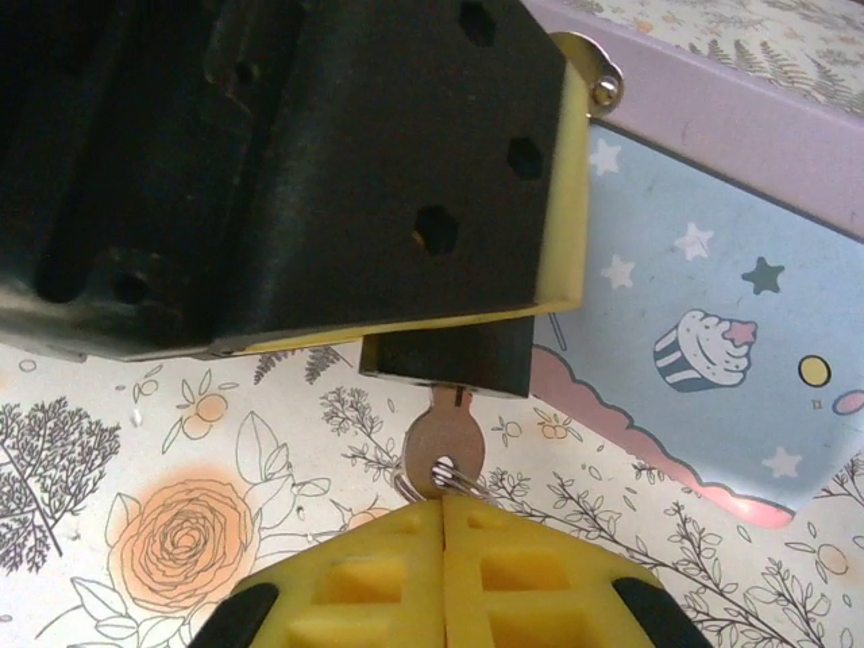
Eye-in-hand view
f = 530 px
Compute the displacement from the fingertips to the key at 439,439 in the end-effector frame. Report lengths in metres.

0.000 left, 0.013 up, 0.008 forward

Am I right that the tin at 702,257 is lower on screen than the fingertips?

no

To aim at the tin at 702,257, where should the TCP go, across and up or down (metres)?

0.051 right, 0.040 up

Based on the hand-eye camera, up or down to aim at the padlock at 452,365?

up

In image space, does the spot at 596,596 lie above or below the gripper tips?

below

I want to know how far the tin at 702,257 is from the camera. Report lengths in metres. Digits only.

0.101

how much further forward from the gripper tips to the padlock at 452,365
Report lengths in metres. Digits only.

0.006

